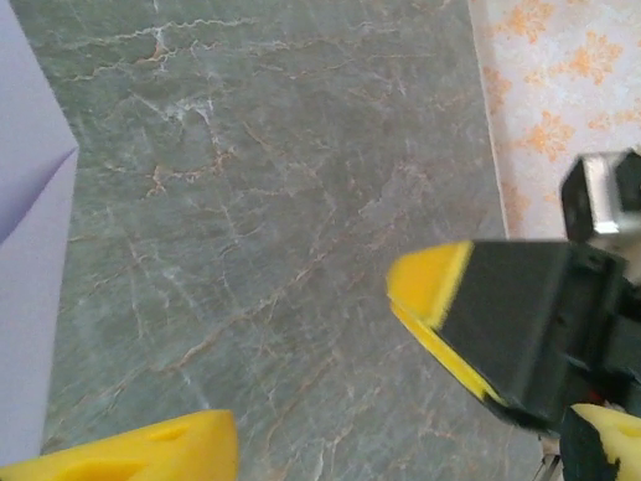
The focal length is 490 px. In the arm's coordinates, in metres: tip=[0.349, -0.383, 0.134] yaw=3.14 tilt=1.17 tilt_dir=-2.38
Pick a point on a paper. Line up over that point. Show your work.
Paper: at (37, 141)
Where the gripper would land: (79, 409)
Offset right in the picture ≈ -0.025 m
Offset up in the picture ≈ 0.084 m
Picture right, in the arm's axes = (cos(yaw), sin(yaw)) = (cos(3.14), sin(3.14)) = (-1.000, 0.002)
Picture up, in the arm's axes = (-sin(yaw), cos(yaw)) = (-0.002, -1.000)
Move = offset right × picture right + offset up × picture up = -0.025 × (-1.000, 0.002) + 0.084 × (-0.002, -1.000) = (0.025, -0.084) m
Target = tip + move = (0.349, -0.383) + (0.025, -0.084) = (0.374, -0.467) m
Distance to move = √(0.025² + (-0.084)²) = 0.088 m
Lined up before moving (within 0.02 m)? 0.088 ≥ 0.02, so no
